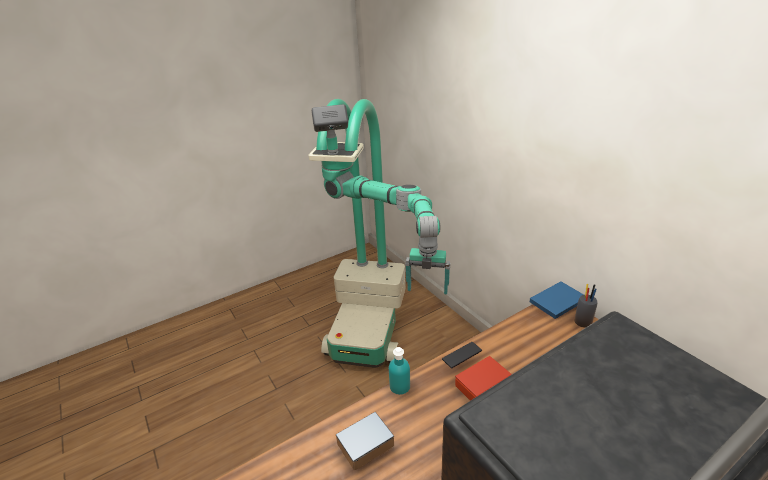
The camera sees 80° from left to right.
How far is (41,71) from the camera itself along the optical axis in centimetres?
238.2

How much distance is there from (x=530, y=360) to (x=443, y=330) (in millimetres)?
1282

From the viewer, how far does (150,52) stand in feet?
8.56

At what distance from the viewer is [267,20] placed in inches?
113.41

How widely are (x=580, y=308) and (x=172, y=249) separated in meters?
2.59

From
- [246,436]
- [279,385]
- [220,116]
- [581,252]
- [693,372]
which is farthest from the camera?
[220,116]

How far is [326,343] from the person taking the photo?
9.508 feet

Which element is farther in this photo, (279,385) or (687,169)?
(279,385)

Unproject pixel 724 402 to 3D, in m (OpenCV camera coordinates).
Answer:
(0.843, 0.402, 1.140)

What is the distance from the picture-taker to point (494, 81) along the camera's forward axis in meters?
2.32

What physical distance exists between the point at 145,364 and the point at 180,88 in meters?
1.76

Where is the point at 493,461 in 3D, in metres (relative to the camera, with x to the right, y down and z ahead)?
(0.251, 0.508, 1.055)

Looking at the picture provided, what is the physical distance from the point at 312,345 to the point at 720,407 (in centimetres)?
234.4

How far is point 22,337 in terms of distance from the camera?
2.87 meters

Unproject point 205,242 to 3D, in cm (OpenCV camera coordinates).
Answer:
(-126.9, 1.8, 327.3)

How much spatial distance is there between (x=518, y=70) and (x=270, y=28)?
1.63m

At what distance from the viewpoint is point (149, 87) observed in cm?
268.0

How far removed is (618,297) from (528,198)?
0.64 meters

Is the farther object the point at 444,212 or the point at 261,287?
the point at 261,287

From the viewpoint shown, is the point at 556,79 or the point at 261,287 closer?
the point at 556,79

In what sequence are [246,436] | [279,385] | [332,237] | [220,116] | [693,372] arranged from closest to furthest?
1. [693,372]
2. [246,436]
3. [279,385]
4. [220,116]
5. [332,237]

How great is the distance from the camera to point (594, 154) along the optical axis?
1.98 metres

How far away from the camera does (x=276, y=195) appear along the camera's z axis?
11.241ft
